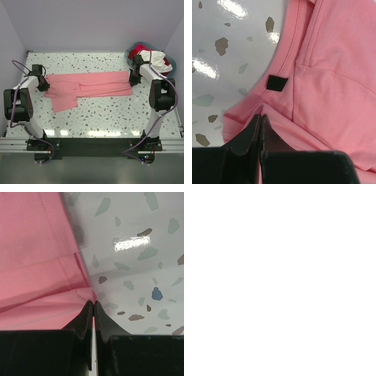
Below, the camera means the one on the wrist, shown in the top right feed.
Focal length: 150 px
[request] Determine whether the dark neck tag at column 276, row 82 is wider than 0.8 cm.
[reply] yes
